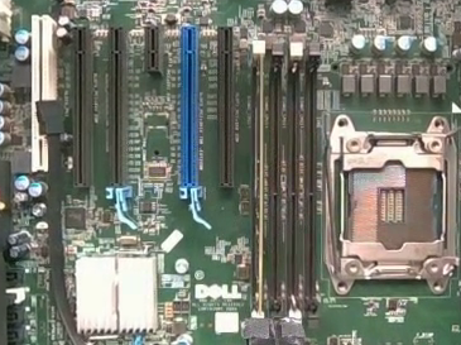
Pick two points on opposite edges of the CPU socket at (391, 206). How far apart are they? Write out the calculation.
Real size ≈ 8.4 cm
Opposite edges: (391, 133), (391, 279)
Apparent size = 279 − 133 = 146 px
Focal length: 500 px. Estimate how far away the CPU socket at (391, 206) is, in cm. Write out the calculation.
Depth = focal length × real size / apparent size = 500 × 8.4 / 146 = 28.8 cm
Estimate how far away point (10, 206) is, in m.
0.285
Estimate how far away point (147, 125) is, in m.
0.289
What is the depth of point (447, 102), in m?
0.290
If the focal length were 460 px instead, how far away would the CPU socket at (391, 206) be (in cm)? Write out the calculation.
Depth = focal length × real size / apparent size = 460 × 8.4 / 146 = 26.5 cm
